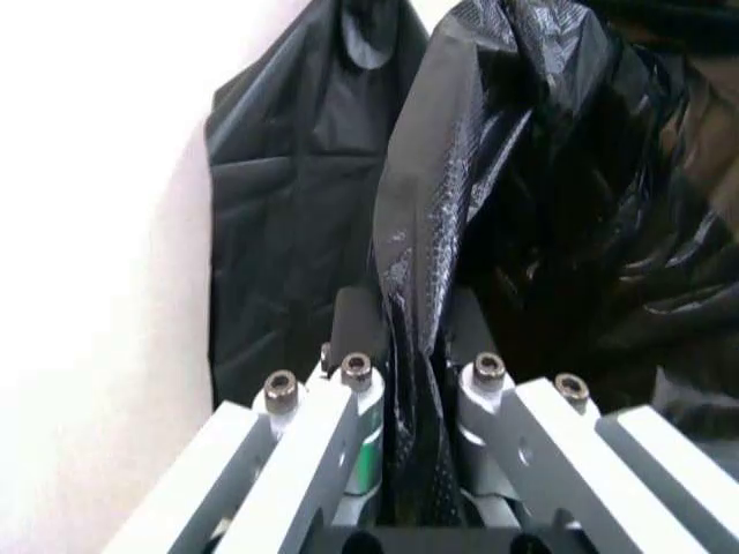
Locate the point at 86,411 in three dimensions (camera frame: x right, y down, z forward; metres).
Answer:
(-0.251, 0.088, 0.331)

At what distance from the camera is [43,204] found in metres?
0.277

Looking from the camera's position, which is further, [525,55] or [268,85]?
[268,85]

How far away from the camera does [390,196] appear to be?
11.5cm

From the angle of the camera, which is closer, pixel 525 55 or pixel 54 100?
pixel 525 55

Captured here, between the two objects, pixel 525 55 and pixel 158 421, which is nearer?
pixel 525 55

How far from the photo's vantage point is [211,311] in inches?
11.48

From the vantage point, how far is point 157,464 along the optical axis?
0.377 metres

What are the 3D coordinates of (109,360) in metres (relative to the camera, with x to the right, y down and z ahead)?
(-0.229, 0.054, 0.329)

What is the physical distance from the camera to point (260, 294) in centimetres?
32.9

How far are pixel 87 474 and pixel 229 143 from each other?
0.909ft

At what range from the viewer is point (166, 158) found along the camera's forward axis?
30.5cm

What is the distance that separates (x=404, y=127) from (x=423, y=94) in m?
0.010

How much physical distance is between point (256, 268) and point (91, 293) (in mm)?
136

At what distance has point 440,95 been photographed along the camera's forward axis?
11.7 centimetres

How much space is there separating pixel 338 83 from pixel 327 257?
4.96 inches

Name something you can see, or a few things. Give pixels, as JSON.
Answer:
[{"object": "garbage bag", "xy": [507, 196]}]

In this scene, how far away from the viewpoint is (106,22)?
0.265 meters
